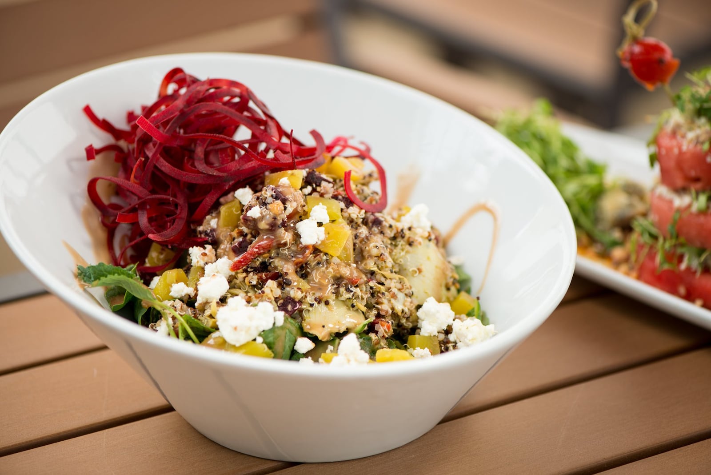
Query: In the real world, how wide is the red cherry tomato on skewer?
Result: I'd estimate 2.8 cm.
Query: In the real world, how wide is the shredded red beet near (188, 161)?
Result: I'd estimate 8.3 cm.
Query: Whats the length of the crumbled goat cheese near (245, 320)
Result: I'd guess 2.4 cm.
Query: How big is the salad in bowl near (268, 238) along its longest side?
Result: Around 17.6 cm long.
